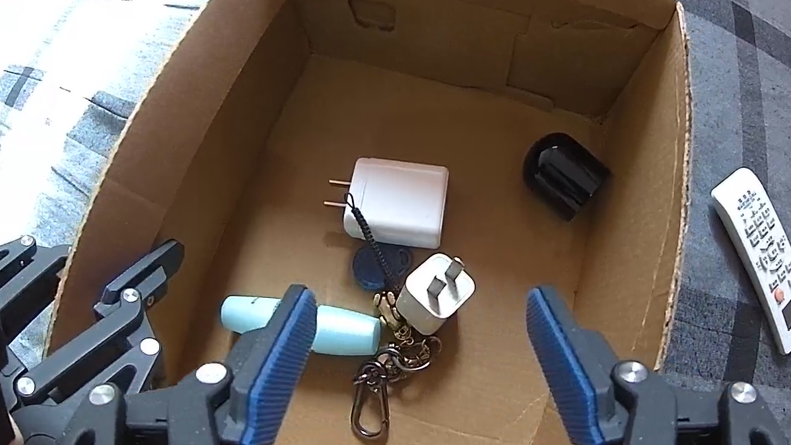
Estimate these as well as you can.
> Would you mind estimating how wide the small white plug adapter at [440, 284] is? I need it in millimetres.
27 millimetres
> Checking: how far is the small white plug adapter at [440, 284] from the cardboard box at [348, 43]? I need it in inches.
6.6 inches
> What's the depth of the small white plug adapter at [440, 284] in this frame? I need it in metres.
0.184 metres
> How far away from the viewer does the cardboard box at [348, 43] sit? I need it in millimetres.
256 millimetres
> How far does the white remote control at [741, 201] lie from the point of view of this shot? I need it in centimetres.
21.3 centimetres
